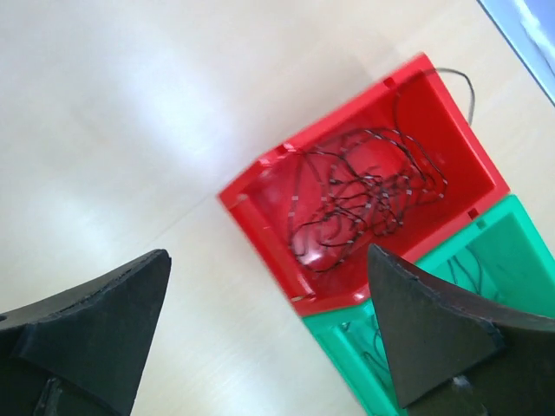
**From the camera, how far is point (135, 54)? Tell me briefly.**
Roughly 28.8 cm.

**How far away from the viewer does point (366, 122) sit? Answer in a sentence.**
Point (366, 122) sits about 29.7 cm away.

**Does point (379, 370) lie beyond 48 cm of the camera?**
No

